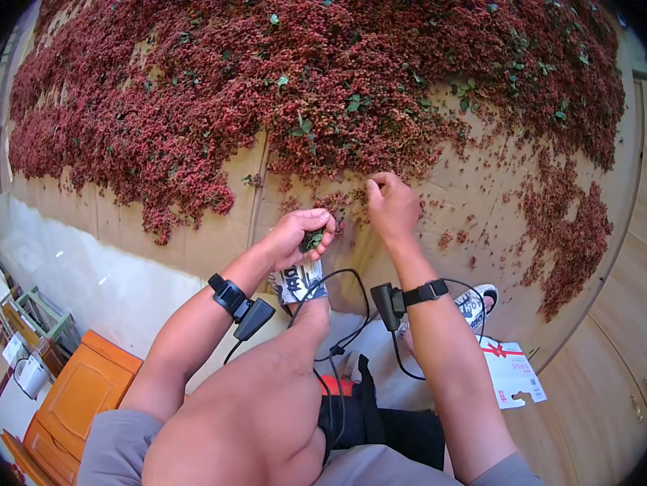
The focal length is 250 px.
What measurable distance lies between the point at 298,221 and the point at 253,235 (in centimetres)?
15.6

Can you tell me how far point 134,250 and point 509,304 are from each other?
1.07m

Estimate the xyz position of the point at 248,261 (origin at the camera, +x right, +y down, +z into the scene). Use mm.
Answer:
(-109, 26, 352)

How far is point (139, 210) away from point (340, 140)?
0.49 m

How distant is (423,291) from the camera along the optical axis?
1.031 feet

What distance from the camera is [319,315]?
0.45 m

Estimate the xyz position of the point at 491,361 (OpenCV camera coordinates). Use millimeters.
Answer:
(495, 343, 544)

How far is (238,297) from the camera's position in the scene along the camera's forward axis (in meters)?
0.33

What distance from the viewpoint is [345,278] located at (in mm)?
536

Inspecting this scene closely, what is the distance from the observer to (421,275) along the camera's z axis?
33.0cm

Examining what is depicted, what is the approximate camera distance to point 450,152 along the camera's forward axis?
0.41m

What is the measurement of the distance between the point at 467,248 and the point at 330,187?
1.106 ft

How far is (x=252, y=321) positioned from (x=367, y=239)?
0.28m

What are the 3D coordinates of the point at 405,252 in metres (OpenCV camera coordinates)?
(0.117, 0.013, 0.343)

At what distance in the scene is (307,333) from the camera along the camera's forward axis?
1.286 ft

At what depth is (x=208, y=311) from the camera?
0.31m

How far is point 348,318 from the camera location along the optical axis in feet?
1.98

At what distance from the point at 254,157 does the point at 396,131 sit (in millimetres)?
255
